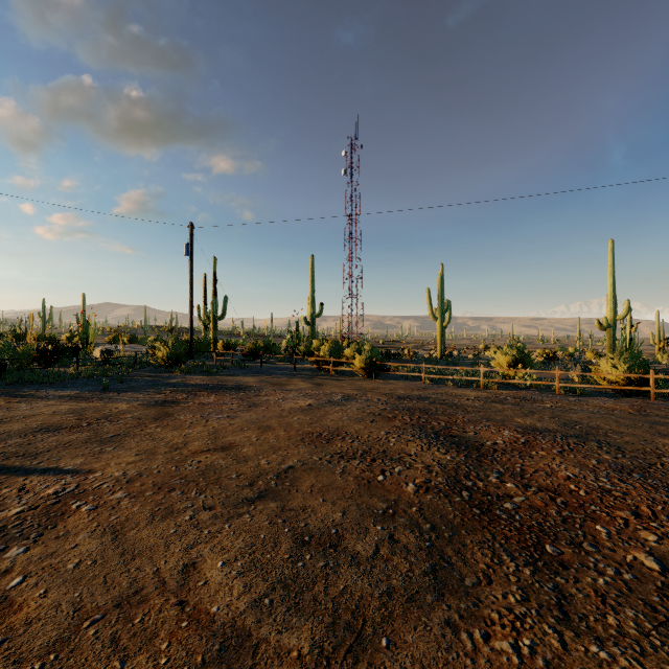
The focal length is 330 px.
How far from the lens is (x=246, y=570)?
2590 mm

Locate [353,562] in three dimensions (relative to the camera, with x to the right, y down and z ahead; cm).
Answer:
(16, 184, 270)

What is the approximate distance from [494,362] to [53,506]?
807 inches

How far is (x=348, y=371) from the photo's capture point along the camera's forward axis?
66.1ft

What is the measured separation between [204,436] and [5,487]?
2628 millimetres

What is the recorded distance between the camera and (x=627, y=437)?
6172mm

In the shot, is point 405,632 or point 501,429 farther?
point 501,429

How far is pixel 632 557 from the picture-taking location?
2.78 metres

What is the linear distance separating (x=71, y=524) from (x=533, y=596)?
13.5ft

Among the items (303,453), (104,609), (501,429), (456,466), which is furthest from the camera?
(501,429)

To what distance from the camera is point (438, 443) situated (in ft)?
18.3

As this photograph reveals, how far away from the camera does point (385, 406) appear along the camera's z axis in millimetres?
8945

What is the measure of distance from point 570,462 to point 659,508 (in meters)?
1.24

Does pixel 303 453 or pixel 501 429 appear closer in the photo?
pixel 303 453

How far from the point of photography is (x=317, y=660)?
1.91m

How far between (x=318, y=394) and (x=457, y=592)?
28.4ft

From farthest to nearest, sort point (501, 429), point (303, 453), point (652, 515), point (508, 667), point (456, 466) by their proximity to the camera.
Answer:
point (501, 429) → point (303, 453) → point (456, 466) → point (652, 515) → point (508, 667)

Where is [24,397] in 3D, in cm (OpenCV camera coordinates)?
(-919, 188, 992)

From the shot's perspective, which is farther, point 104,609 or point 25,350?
point 25,350

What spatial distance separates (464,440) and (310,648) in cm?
464

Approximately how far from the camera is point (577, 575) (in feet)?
8.54

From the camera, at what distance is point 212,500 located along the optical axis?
368 cm

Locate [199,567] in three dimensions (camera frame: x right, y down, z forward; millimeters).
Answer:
(-1079, 1854, 2666)
